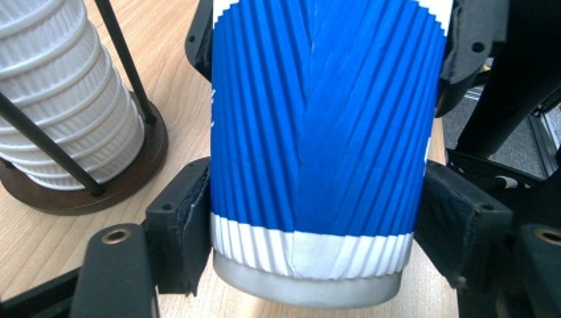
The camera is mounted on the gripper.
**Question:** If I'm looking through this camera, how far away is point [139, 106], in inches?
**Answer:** 8.4 in or so.

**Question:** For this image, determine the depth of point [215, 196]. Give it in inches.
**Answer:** It's roughly 2.8 in from the lens.

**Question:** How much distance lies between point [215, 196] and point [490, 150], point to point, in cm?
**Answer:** My estimate is 50.1 cm.

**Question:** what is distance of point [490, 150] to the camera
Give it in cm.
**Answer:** 43.9 cm or so.

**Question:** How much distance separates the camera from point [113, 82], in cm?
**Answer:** The depth is 16.3 cm.

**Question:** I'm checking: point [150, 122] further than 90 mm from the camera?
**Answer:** Yes.

